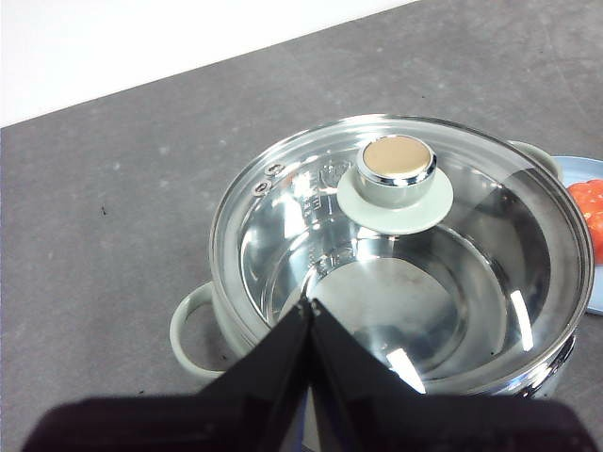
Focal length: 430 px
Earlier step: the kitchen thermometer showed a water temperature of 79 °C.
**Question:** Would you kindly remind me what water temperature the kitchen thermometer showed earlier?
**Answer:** The thermometer showed a water temperature of 79 °C.

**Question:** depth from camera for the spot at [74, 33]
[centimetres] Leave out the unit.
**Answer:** 63

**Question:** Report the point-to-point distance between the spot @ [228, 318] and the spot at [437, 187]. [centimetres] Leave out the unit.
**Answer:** 15

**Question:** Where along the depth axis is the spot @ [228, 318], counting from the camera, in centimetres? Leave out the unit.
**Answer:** 26

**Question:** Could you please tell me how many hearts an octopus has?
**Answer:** Three hearts

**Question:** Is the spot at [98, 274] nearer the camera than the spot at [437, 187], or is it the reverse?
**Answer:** spot at [437, 187]

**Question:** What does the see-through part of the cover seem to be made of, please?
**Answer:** Clear glass

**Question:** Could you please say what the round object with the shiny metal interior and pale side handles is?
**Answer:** It is a cooking pot.

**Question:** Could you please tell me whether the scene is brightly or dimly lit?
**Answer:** Brightly lit

